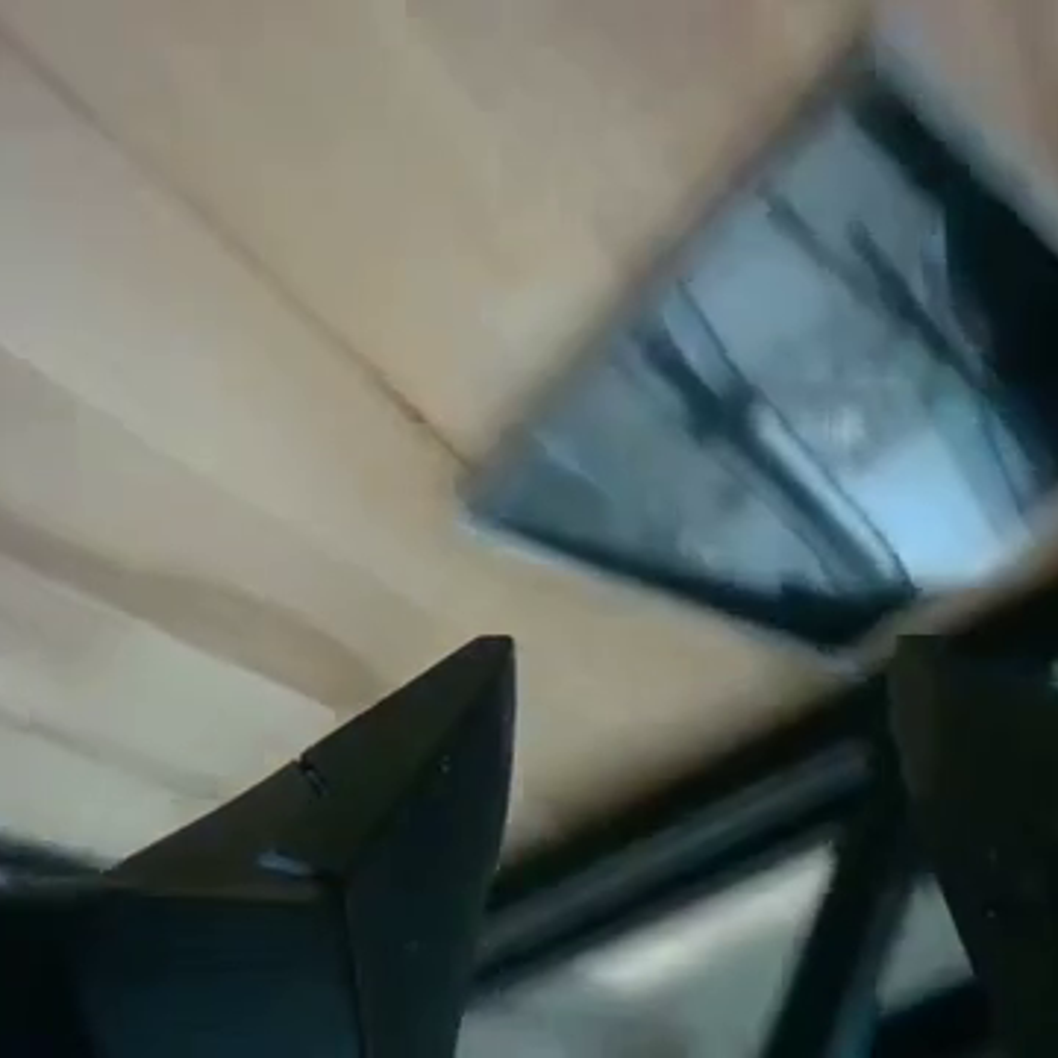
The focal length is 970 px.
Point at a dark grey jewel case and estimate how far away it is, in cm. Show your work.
Position in the image: (833, 365)
Edge pixels: (641, 580), (1020, 215)
Apparent span = sqrt((1020 - 641)^2 + (580 - 215)^2) = 526 px
True span ≈ 12.8 cm
Distance from the camera = focal length * true span / apparent span = 970 * 12.8 / 526 = 23.6 cm
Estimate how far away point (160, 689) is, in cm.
25.0
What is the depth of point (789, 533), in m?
0.264
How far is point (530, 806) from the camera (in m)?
0.340
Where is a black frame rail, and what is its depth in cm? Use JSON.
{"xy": [730, 839], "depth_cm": 33.1}
